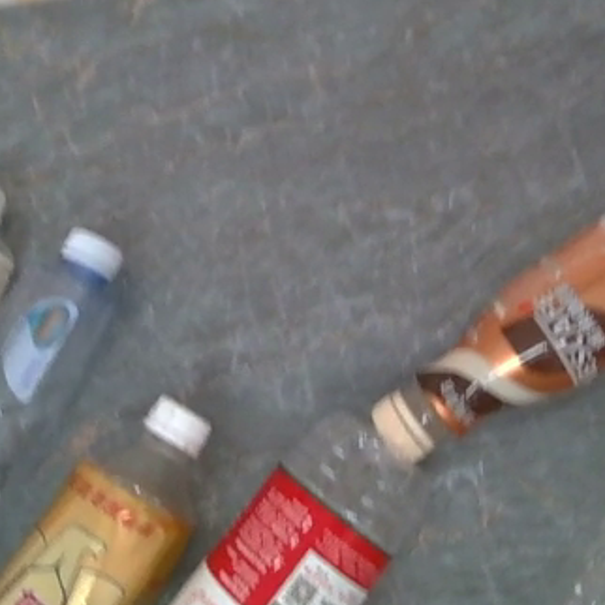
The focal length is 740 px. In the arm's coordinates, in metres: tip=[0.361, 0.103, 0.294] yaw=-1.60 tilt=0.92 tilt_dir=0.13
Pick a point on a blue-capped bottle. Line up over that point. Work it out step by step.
Blue-capped bottle: at (46, 341)
Going straight down, the gripper lands at: (456, 590)
Offset right in the picture ≈ -0.210 m
Offset up in the picture ≈ 0.125 m
Picture right, in the arm's axes = (cos(yaw), sin(yaw)) = (cos(-1.60), sin(-1.60)) = (-0.029, -1.000)
Picture up, in the arm's axes = (-sin(yaw), cos(yaw)) = (1.000, -0.029)
Move = offset right × picture right + offset up × picture up = -0.210 × (-0.029, -1.000) + 0.125 × (1.000, -0.029) = (0.131, 0.206) m
New position = tip + move = (0.361, 0.103) + (0.131, 0.206) = (0.492, 0.309) m
Distance to move = √(0.131² + 0.206²) = 0.244 m
Lined up to begin with (within 0.02 m)? 0.244 ≥ 0.02, so no
